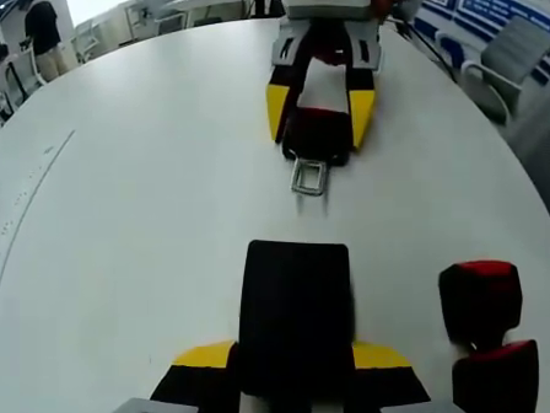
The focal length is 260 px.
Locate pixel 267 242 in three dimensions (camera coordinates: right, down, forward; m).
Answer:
(-0.004, 0.017, 0.120)

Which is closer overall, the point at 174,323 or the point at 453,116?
the point at 174,323

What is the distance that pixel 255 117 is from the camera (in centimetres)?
23.7

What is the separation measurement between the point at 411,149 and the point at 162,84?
32.1 cm

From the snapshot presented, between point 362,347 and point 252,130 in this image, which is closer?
point 362,347

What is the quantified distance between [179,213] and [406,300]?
0.157 metres

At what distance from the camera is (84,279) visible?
14.4cm

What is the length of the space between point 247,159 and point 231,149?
0.020m

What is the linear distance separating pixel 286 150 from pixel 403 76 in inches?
9.60

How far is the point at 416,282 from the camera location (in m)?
0.134

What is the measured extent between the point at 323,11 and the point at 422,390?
0.269m

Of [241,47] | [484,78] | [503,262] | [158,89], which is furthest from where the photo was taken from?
[484,78]

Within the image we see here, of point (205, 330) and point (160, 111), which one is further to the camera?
point (160, 111)

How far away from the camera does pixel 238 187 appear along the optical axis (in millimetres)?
184

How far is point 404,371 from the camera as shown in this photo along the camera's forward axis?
0.228 feet

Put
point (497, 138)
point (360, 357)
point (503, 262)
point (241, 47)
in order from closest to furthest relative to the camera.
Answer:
1. point (360, 357)
2. point (503, 262)
3. point (497, 138)
4. point (241, 47)

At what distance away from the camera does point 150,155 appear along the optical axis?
21.5 centimetres

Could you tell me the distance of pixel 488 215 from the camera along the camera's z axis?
0.518 ft

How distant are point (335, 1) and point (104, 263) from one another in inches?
10.90

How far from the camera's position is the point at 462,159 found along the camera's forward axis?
197 millimetres

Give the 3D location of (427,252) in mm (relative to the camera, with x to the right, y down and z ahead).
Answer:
(98, 29, 145)

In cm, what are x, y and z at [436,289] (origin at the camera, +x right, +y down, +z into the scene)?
(9.7, 4.9, 12.9)

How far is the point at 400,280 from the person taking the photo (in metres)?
0.135
